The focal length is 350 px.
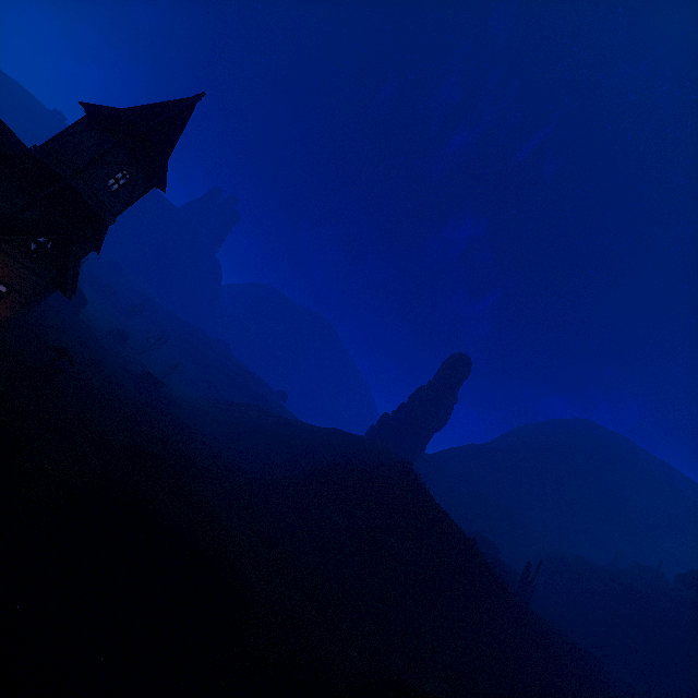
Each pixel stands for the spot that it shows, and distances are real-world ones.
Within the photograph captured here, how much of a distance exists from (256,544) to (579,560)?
53.6 metres

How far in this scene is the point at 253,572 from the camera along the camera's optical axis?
19.1 metres

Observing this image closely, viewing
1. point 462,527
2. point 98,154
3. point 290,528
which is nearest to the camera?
point 98,154

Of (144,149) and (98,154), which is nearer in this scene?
(98,154)

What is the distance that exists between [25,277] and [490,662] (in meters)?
37.1

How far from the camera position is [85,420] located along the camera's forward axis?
21016 mm

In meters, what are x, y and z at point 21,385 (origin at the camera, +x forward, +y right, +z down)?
(18.83, -17.68, 1.97)

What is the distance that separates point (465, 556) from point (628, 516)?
7037 cm

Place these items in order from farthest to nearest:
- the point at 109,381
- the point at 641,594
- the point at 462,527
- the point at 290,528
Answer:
the point at 462,527
the point at 641,594
the point at 109,381
the point at 290,528

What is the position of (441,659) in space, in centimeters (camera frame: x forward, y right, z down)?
(2252, 595, 2002)

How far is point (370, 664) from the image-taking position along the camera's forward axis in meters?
19.1

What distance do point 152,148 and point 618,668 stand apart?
60250mm

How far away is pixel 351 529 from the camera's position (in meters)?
30.2

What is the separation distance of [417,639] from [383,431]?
45.3 m

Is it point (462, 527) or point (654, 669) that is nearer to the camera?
point (654, 669)

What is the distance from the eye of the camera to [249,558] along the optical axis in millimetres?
20297

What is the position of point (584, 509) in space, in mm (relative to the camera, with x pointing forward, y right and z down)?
(77938, 52486, 35924)

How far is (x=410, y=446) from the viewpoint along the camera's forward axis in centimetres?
6700

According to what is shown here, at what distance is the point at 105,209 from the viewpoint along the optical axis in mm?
20203

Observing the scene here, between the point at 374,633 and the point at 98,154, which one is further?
the point at 374,633

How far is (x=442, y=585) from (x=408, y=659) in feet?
21.2

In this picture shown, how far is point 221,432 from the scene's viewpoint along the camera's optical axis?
51719 millimetres

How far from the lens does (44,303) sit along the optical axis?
123 ft
